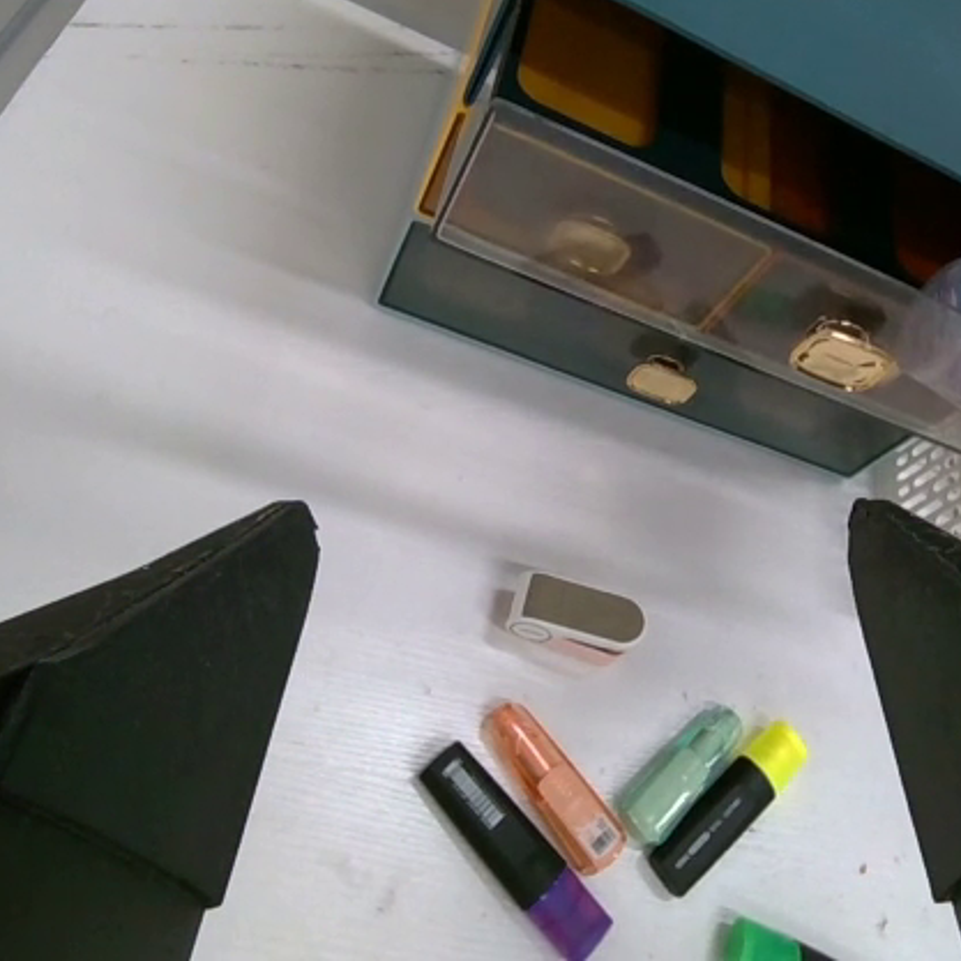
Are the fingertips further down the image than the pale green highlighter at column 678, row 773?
No.

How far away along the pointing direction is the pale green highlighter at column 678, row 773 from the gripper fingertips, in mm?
Around 61 mm to go.

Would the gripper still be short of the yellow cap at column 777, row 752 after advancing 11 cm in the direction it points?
No

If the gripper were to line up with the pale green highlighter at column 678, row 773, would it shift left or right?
The pale green highlighter at column 678, row 773? right.

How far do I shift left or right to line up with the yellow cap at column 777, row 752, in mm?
Roughly 93 mm right.

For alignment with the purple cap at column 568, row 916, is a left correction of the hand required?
Yes

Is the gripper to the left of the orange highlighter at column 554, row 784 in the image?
No

